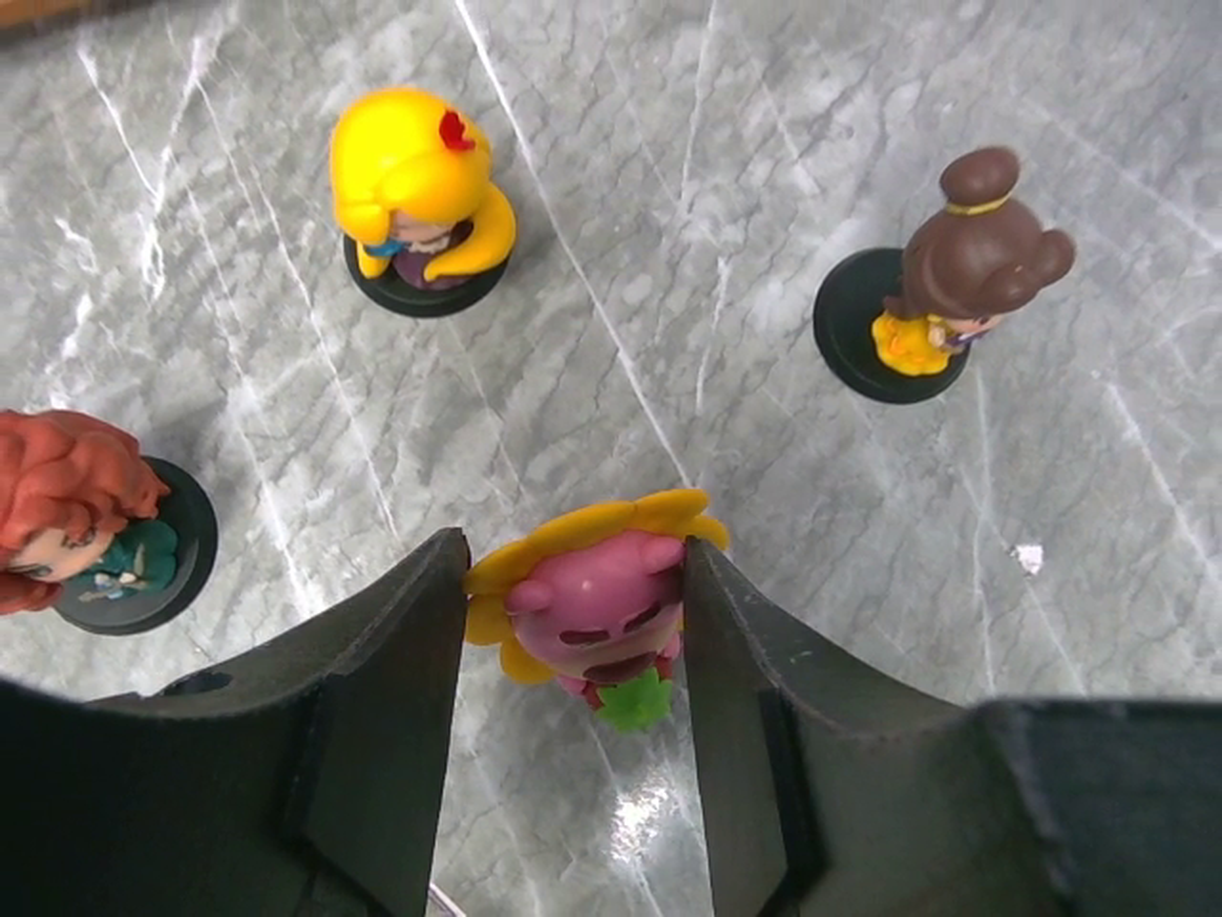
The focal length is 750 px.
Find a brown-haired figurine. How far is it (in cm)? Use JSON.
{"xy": [902, 316], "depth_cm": 19.3}
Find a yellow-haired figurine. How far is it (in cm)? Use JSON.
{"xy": [426, 220], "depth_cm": 15.9}
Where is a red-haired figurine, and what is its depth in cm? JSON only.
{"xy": [107, 530], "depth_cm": 16.3}
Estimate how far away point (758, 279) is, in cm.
21.6
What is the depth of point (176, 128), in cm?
21.4
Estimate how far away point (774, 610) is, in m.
0.103
